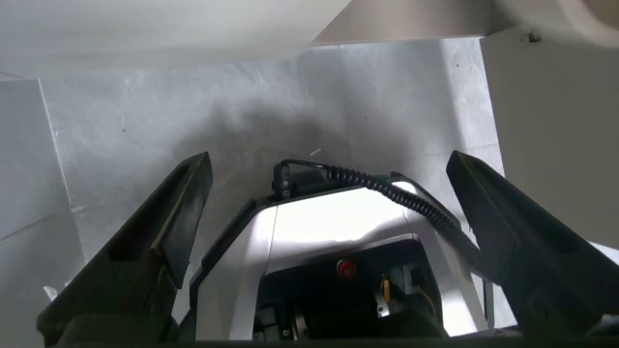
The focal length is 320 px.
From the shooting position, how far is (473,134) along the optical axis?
0.785m

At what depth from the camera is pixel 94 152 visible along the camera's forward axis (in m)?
0.573

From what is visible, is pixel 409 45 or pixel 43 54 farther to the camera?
pixel 409 45

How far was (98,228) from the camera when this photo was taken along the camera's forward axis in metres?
0.600

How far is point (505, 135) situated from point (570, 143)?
13.0 cm

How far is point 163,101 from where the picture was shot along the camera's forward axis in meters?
0.583

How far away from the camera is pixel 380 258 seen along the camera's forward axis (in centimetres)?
49.7

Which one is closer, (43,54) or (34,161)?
(43,54)

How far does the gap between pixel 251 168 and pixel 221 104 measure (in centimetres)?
14.1

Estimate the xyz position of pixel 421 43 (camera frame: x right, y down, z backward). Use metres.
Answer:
(0.247, -0.296, -0.679)

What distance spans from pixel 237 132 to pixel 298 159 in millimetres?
139

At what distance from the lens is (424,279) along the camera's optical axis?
1.748 ft

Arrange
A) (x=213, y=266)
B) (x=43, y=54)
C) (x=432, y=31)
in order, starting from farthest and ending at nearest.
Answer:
(x=432, y=31), (x=213, y=266), (x=43, y=54)

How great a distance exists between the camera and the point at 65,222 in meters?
0.578

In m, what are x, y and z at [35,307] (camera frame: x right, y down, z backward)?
(-0.419, 0.197, -0.475)

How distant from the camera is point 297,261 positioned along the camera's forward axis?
458 mm

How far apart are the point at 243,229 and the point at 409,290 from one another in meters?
0.318

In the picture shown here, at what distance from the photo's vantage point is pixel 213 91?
1.973 ft

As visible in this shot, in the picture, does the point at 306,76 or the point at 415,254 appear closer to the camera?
the point at 415,254

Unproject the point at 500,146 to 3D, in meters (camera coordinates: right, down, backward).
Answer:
(0.418, -0.072, -0.675)

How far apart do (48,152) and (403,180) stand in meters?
0.609

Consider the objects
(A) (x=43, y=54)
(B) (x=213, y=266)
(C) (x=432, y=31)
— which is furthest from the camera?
(C) (x=432, y=31)

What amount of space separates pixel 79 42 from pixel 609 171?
2.411ft
